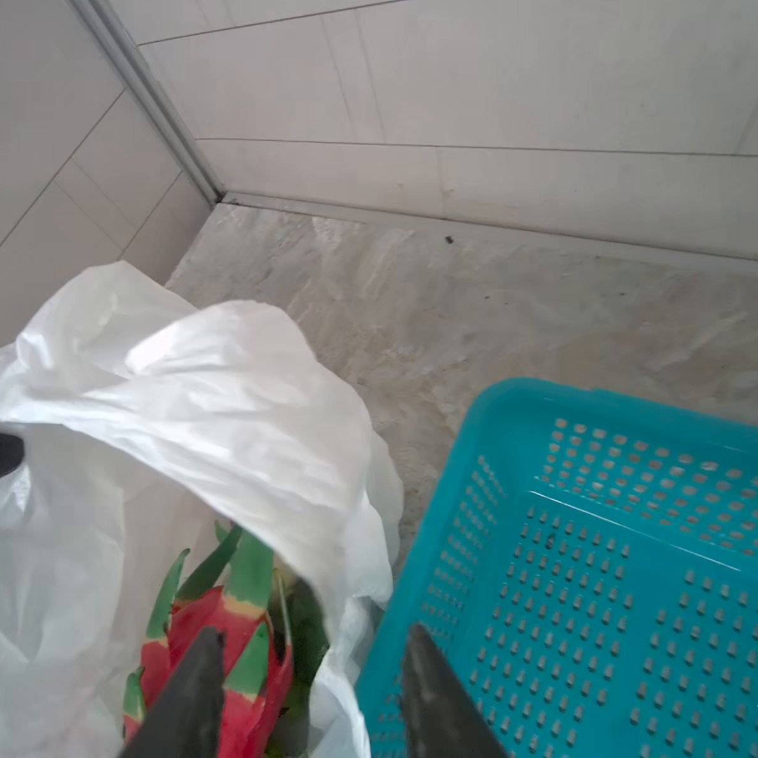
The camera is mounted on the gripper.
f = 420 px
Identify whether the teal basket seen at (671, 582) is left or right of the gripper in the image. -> To reach the teal basket, the hand has to go right.
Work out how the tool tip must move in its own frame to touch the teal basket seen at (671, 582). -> In the end effector's frame, the offset from the fingertips to the teal basket seen at (671, 582) is 0.243 m to the right, 0.143 m down and 0.141 m forward.
